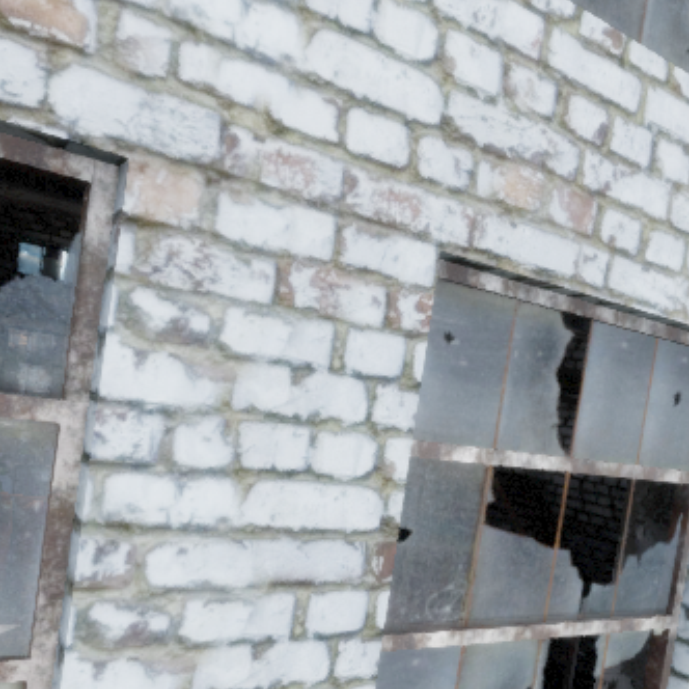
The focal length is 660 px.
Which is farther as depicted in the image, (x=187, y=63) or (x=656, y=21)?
(x=656, y=21)

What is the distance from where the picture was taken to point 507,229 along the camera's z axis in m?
3.74

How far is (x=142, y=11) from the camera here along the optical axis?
262 cm

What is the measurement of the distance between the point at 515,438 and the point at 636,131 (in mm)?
15613

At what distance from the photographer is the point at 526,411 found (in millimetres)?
18999

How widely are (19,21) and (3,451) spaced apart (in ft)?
120

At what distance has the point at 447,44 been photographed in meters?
3.48

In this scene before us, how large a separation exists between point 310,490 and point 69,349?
125 centimetres

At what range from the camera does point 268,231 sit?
2.93 meters

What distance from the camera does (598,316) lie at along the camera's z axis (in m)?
4.41

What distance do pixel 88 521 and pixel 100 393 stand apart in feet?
1.68

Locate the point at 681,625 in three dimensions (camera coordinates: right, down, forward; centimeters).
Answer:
(246, 211, 501)

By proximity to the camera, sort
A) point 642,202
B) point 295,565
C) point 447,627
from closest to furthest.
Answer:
point 295,565 → point 447,627 → point 642,202

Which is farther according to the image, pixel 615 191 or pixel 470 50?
pixel 615 191

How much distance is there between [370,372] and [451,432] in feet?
60.4

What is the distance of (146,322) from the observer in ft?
8.57

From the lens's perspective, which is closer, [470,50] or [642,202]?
[470,50]

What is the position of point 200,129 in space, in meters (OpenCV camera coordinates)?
(-0.60, -0.85, 2.75)

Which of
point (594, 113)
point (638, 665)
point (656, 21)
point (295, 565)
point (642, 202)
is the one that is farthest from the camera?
point (656, 21)

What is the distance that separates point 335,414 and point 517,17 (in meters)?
2.27

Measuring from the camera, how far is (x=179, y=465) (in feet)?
8.82

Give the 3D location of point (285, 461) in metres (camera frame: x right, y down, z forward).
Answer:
(-0.28, 0.55, 2.98)

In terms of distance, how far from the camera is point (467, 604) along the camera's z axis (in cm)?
1542
